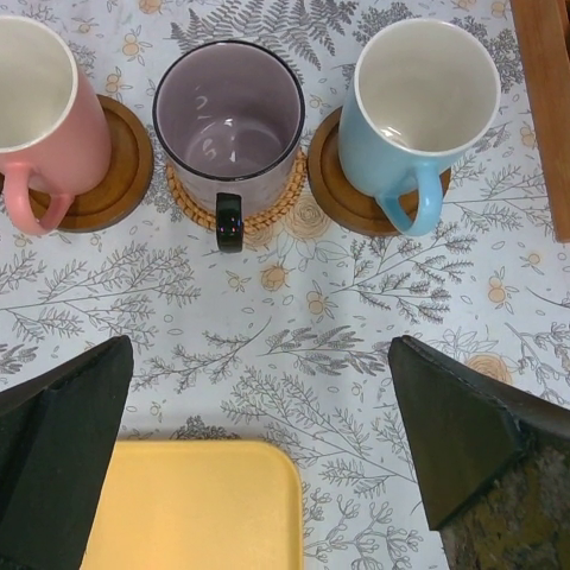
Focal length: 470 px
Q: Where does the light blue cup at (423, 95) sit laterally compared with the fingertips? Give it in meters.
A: right by 0.105 meters
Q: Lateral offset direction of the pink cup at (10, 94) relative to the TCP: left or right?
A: left
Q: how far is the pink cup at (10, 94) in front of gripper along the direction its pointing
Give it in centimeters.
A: 20.8 centimeters
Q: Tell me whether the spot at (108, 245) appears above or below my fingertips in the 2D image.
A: above
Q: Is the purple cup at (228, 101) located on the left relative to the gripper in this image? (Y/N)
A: Y
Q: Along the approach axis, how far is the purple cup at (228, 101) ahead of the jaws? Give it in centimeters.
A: 22.8 centimeters
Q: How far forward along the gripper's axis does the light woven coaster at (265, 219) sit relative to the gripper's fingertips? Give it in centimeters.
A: 18.5 centimeters
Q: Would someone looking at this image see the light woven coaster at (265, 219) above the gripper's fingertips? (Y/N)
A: Y
